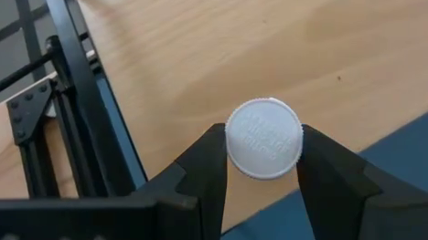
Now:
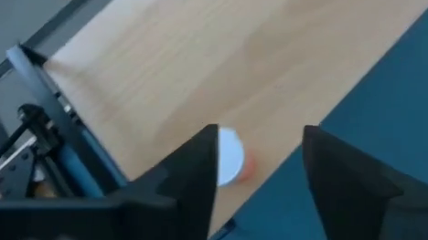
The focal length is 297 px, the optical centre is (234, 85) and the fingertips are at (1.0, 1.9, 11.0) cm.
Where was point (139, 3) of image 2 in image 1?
out of view
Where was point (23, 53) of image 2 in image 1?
out of view
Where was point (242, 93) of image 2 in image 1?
[295, 76]
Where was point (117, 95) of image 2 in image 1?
[144, 42]
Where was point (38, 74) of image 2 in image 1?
out of view
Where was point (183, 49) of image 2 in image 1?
[234, 7]
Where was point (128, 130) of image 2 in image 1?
[146, 86]
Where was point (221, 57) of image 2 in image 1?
[279, 26]
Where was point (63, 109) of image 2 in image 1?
[85, 53]
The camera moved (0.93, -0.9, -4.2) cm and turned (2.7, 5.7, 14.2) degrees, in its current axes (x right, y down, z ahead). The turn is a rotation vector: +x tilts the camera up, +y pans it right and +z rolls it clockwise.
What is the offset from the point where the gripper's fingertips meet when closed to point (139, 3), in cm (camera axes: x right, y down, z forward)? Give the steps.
Same point in image 1: out of view, so can't triangulate
Estimated depth ≈ 25.0 cm
Right of the camera = (x − centre x) × depth / focal length = (139 − 234) × 25.0 / 297 = -8.0 cm
Down from the camera = (y − centre y) × depth / focal length = (3 − 85) × 25.0 / 297 = -6.9 cm
Offset = (right, down, depth) − fingertips = (-8.0, -6.9, 25.0) − (1.0, 1.9, 11.0) = (-9.0, -8.8, 14.0) cm
Between the fingers? no
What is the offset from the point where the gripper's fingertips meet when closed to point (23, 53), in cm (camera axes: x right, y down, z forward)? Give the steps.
Same point in image 1: out of view, so can't triangulate
Estimated depth ≈ 21.9 cm
Right of the camera ≈ -15.8 cm
Down from the camera ≈ -2.4 cm
Offset = (right, down, depth) − fingertips = (-15.8, -2.4, 21.9) − (1.0, 1.9, 11.0) = (-16.8, -4.3, 10.9) cm
Between the fingers? no
